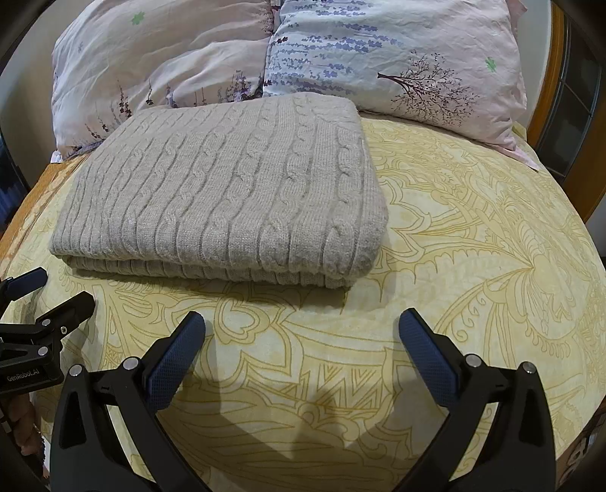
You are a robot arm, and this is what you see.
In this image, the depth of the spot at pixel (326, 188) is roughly 0.105 m.
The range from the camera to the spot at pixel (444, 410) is 0.077 m.
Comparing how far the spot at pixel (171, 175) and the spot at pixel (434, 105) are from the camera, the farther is the spot at pixel (434, 105).
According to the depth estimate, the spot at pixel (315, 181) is 0.110 m from the camera.
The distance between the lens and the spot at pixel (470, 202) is 0.168 m.
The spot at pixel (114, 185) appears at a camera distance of 0.109 m.
